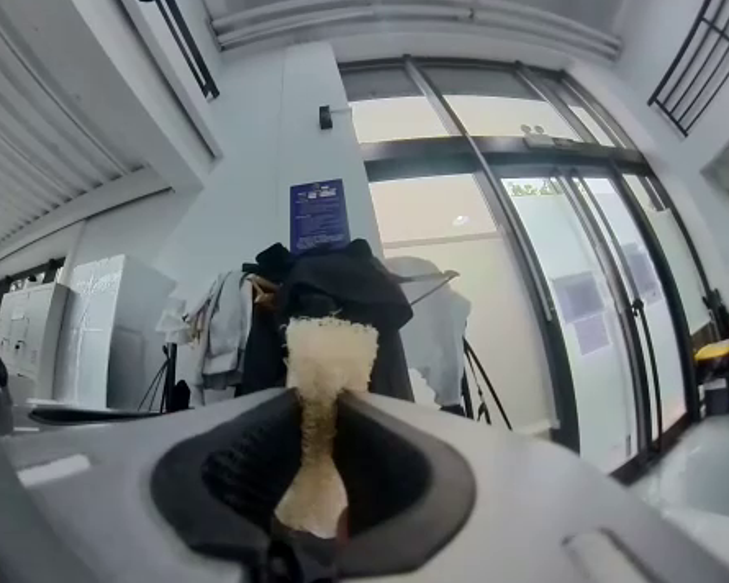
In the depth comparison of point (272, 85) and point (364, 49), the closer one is point (272, 85).
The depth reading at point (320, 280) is 2 ft.
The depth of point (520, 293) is 5 ft.
